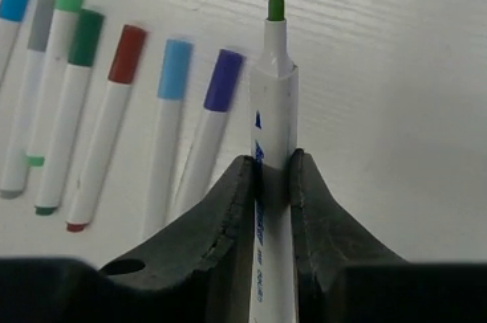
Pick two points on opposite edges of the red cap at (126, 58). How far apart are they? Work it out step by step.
Physical size ≈ 3.1 cm
Edges: (119, 82), (136, 26)
Size in the image = √((136 − 119)² + (82 − 26)²) = 59 px
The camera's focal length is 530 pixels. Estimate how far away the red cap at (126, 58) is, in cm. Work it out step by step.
Depth = focal length × physical size ÷ size in the image = 530 × 3.1 ÷ 59 = 27.8 cm
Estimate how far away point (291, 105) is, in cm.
13.6
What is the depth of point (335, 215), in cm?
9.8
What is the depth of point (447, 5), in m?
0.226
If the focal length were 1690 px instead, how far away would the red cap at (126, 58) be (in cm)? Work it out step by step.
Depth = focal length × physical size ÷ size in the image = 1690 × 3.1 ÷ 59 = 88.8 cm
